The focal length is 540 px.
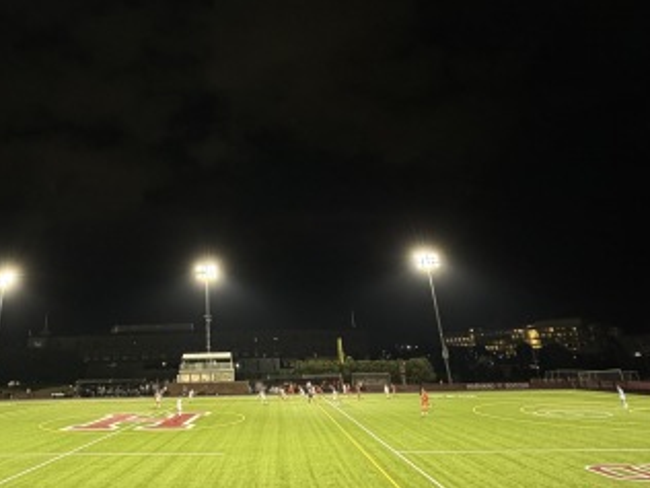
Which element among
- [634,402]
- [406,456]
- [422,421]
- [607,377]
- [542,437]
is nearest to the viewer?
[406,456]

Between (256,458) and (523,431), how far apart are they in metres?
14.3

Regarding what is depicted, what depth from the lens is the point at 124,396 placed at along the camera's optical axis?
2703 inches

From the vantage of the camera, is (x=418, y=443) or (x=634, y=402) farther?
(x=634, y=402)

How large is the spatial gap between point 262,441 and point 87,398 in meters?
49.3

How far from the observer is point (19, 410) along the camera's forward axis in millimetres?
49220

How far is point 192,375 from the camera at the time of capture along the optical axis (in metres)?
80.3

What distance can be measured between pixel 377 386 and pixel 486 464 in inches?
2110

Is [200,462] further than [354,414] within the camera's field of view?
No

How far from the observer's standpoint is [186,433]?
2968cm

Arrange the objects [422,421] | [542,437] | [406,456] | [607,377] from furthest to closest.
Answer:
[607,377] → [422,421] → [542,437] → [406,456]

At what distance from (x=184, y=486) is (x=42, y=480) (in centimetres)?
473

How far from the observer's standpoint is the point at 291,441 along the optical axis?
26.3 metres

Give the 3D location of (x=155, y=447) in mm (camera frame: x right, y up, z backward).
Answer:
(-7671, -8823, -23954)

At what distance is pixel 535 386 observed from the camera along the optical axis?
71381mm

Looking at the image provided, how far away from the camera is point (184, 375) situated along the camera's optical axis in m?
80.1

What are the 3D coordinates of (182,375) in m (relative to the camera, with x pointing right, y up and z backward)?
(-21.63, -19.05, -79.19)

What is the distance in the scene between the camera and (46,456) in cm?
2149

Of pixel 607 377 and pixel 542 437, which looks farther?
pixel 607 377

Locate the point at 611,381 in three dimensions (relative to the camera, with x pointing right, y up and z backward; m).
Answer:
(28.05, -13.63, -66.45)

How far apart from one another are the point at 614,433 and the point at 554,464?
1004 centimetres

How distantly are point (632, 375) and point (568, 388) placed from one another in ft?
33.8

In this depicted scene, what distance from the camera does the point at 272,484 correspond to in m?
16.7
